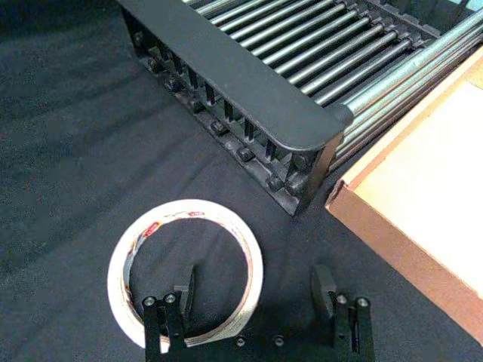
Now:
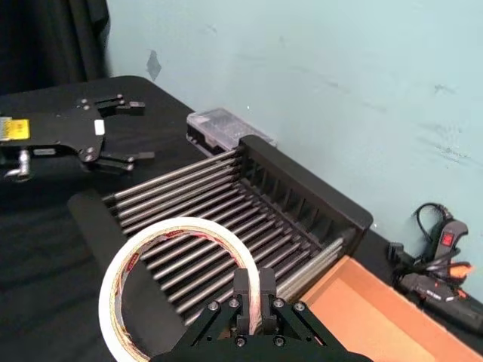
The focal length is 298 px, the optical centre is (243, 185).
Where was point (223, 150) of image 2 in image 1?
out of view
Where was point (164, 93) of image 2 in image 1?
out of view
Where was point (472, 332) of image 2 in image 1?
out of view
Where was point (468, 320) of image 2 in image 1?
out of view
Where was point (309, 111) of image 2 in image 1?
out of view
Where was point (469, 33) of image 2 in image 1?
out of view
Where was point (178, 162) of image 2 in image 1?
out of view
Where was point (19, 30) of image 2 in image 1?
out of view
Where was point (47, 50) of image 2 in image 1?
out of view
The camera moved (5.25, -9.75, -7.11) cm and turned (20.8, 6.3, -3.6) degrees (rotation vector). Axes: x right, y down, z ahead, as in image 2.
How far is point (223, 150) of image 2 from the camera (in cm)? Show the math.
In image 1: out of view, so can't triangulate
Estimated depth ≈ 50.5 cm
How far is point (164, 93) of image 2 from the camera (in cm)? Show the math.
In image 1: out of view, so can't triangulate
Estimated depth ≈ 73.5 cm
